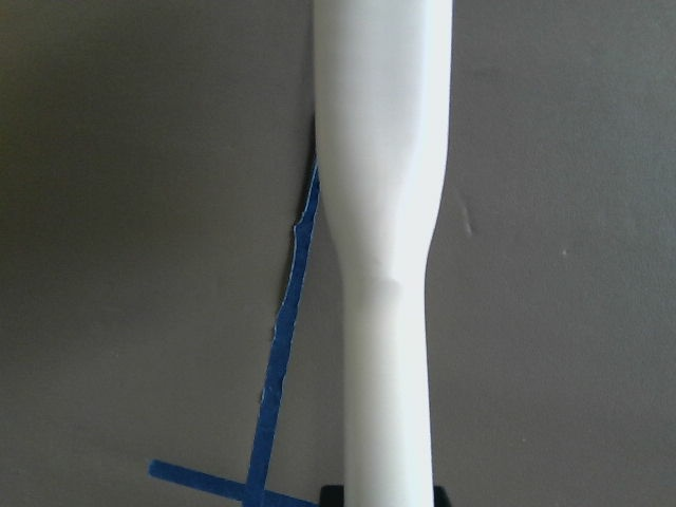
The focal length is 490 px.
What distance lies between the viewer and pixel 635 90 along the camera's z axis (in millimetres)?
216

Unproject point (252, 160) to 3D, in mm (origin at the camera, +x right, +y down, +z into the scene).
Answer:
(-43, -46, 244)

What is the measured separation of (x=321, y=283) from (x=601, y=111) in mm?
151

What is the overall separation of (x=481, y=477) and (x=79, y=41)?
0.300 metres

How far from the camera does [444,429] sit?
0.783 feet

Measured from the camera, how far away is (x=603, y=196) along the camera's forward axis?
0.221 meters

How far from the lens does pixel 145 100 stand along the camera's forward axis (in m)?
0.250

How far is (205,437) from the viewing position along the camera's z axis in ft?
0.846

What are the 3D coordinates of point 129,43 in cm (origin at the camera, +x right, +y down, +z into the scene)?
(-10.7, -10.6, 24.9)

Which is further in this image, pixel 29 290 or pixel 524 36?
pixel 29 290

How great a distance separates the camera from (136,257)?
257mm

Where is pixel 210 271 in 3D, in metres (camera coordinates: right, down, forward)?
(-0.066, 0.010, 0.251)

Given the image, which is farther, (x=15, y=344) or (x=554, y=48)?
(x=15, y=344)

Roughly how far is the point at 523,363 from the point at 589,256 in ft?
0.192

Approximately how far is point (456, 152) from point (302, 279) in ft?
0.315

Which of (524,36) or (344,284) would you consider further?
(524,36)

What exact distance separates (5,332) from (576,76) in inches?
12.66

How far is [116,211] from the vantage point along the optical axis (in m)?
0.257

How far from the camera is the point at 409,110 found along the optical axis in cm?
12.3

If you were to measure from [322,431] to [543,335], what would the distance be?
11.8 centimetres

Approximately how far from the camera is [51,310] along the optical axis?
0.266m

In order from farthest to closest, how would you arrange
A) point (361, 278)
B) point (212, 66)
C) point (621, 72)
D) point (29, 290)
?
point (29, 290), point (212, 66), point (621, 72), point (361, 278)

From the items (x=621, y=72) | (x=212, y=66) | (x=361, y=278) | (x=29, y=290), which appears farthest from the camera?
(x=29, y=290)
